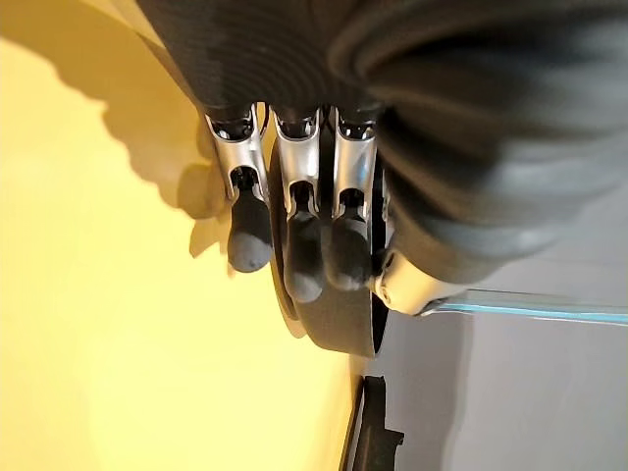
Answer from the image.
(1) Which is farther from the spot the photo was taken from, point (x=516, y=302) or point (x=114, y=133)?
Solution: Point (x=516, y=302).
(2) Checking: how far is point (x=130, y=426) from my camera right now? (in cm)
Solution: 7.0 centimetres.
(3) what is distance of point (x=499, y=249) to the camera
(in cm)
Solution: 6.4 centimetres.
